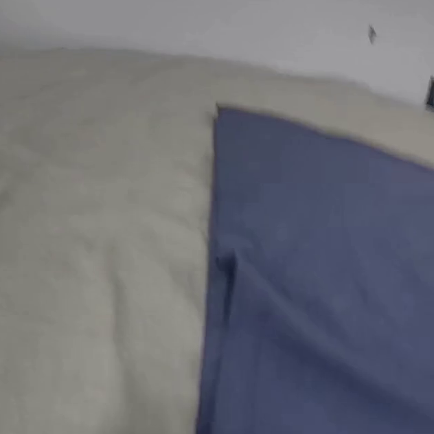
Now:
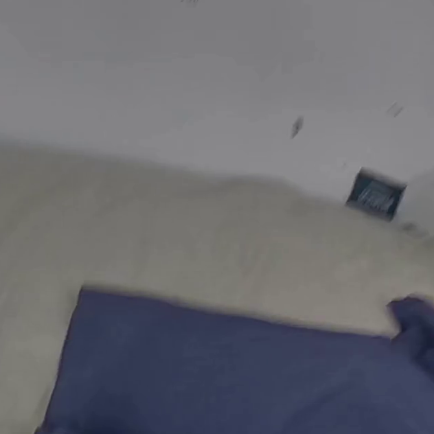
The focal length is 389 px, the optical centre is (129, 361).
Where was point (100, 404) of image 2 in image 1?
[256, 160]
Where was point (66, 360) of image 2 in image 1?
[219, 139]
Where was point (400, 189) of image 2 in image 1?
out of view
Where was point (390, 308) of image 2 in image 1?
out of view
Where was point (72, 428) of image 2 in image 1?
[238, 169]
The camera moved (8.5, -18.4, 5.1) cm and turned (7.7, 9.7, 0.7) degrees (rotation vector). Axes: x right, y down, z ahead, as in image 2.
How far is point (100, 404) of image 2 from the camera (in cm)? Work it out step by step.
In image 1: (256, 160)
Lens distortion: too large to triangulate
Depth ≈ 32.2 cm
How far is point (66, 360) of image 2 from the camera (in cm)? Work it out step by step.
In image 1: (219, 139)
Lens distortion: too large to triangulate
Depth ≈ 35.1 cm
